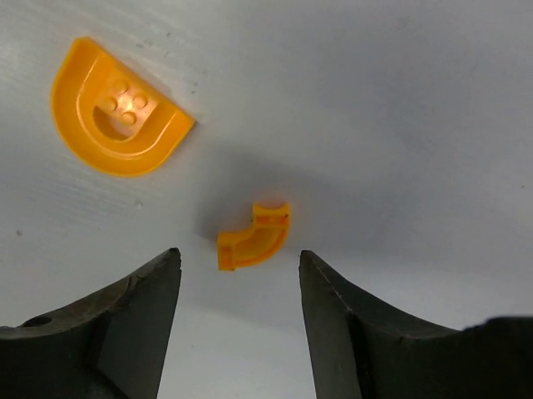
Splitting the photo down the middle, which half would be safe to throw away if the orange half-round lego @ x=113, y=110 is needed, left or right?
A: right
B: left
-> A
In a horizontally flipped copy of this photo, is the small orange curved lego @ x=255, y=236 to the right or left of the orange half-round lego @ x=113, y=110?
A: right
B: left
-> B
